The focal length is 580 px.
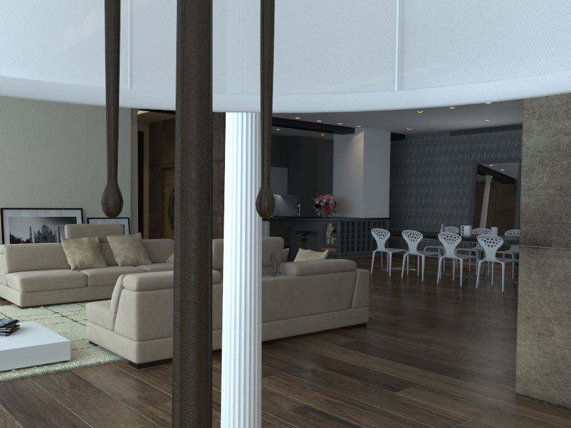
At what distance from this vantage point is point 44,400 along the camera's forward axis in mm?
3673

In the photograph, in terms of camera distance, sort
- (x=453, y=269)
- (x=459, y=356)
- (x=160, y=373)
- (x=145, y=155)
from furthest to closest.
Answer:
1. (x=145, y=155)
2. (x=453, y=269)
3. (x=459, y=356)
4. (x=160, y=373)

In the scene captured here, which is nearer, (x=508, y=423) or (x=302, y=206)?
(x=508, y=423)

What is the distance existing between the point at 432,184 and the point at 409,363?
9982 millimetres

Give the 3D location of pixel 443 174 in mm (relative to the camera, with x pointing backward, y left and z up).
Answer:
(-13827, -3759, 937)

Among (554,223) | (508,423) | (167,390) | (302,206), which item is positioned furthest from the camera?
(302,206)

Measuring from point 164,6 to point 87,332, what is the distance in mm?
4922

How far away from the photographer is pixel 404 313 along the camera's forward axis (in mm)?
6689

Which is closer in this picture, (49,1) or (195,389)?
(195,389)

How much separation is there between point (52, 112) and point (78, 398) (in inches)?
248

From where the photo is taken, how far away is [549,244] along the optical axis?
12.0 feet

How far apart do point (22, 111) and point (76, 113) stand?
0.80 metres

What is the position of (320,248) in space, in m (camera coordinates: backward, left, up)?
(-12.62, -0.75, -0.74)

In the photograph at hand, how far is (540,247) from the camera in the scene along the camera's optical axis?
3706mm

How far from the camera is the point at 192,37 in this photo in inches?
9.9

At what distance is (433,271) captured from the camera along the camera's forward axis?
11.0m

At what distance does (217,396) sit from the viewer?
3.77m

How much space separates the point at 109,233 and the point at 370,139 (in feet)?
23.9

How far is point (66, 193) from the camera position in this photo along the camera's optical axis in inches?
358

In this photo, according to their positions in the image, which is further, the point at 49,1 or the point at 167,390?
the point at 167,390

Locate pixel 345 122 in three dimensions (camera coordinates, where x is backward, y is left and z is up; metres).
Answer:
(-12.52, -1.28, 1.96)

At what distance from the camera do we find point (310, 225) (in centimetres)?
1274

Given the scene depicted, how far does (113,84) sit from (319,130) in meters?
13.0
